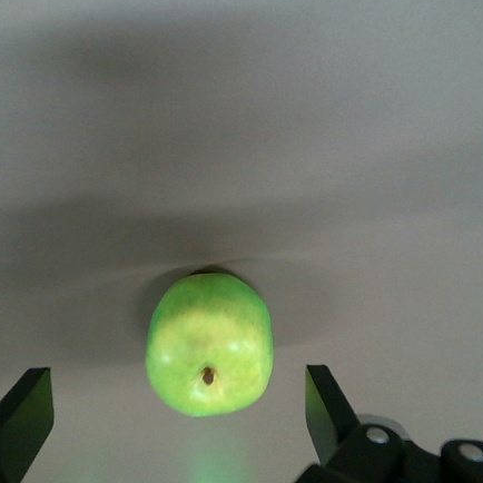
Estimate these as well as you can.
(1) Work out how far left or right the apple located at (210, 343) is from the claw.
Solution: Roughly 1.3 centimetres right for the apple located at (210, 343).
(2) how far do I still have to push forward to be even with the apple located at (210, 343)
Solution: About 6.9 centimetres, forward only.
